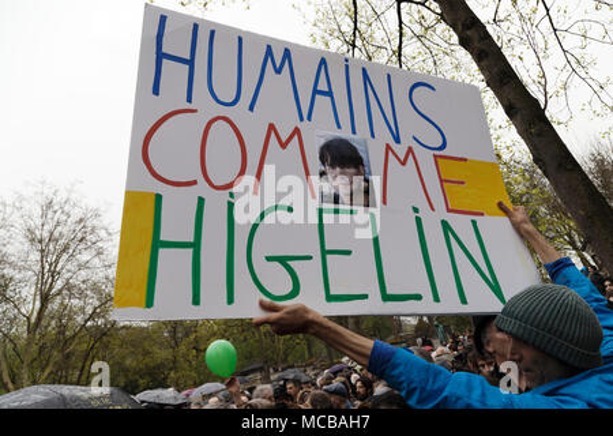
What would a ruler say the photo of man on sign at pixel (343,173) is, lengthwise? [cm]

about 21cm

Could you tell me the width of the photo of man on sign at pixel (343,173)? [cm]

about 15cm

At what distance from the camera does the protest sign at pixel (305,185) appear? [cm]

about 125cm

